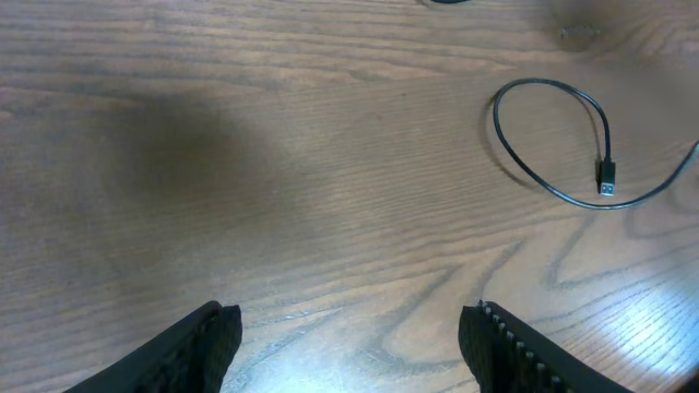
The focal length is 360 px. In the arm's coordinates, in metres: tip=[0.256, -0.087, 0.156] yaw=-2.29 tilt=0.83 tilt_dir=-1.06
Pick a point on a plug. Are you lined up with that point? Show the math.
Plug: pixel (608, 178)
Going straight down, the gripper lands at: (267, 315)
Offset right in the picture ≈ 0.361 m
Offset up in the picture ≈ 0.148 m
Picture right, in the arm's axes = (cos(yaw), sin(yaw)) = (cos(-2.29), sin(-2.29)) = (-0.659, -0.752)
Picture up, in the arm's axes = (-sin(yaw), cos(yaw)) = (0.752, -0.659)
Move = offset right × picture right + offset up × picture up = 0.361 × (-0.659, -0.752) + 0.148 × (0.752, -0.659) = (-0.127, -0.369) m
Goal = tip + move = (0.256, -0.087) + (-0.127, -0.369) = (0.129, -0.456) m
Length of the move = √((-0.127)² + (-0.369)²) = 0.390 m
Lined up (within 0.02 m)? 0.390 ≥ 0.02, so no
